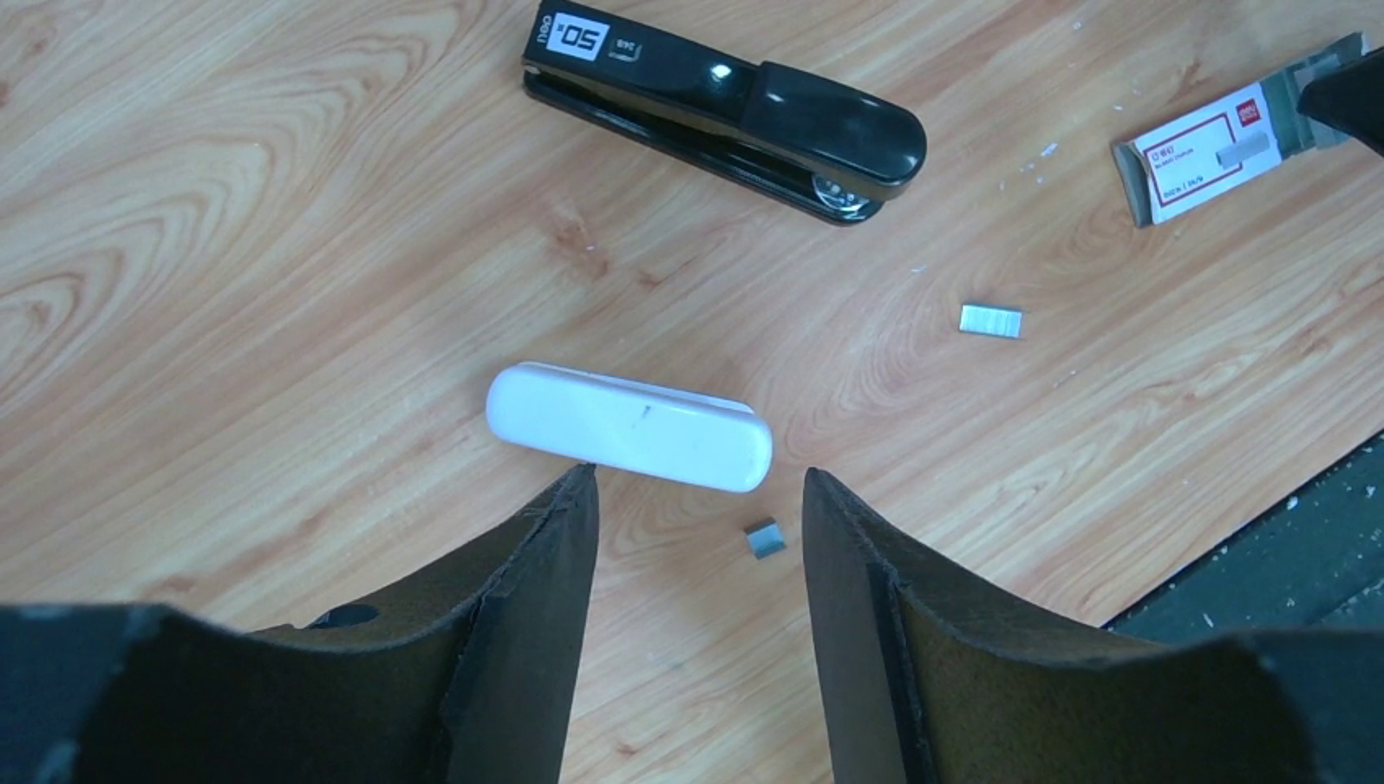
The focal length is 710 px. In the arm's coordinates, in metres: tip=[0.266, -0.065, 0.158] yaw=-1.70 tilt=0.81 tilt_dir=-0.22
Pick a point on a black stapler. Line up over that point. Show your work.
Black stapler: pixel (766, 123)
Going straight down, the gripper lands at: (668, 424)
Error right in the picture ≈ 0.031 m
Error up in the picture ≈ 0.103 m
Picture right, in the arm's axes = (cos(yaw), sin(yaw)) = (cos(-1.70), sin(-1.70)) = (-0.129, -0.992)
Picture up, in the arm's axes = (-sin(yaw), cos(yaw)) = (0.992, -0.129)
Move = error right · picture right + error up · picture up = 0.031 · (-0.129, -0.992) + 0.103 · (0.992, -0.129) = (0.098, -0.044) m
Target = tip + move = (0.266, -0.065) + (0.098, -0.044) = (0.364, -0.109) m
Distance to move = √(0.098² + (-0.044)²) = 0.107 m
Lined up before the move (within 0.02 m)? 0.107 ≥ 0.02, so no
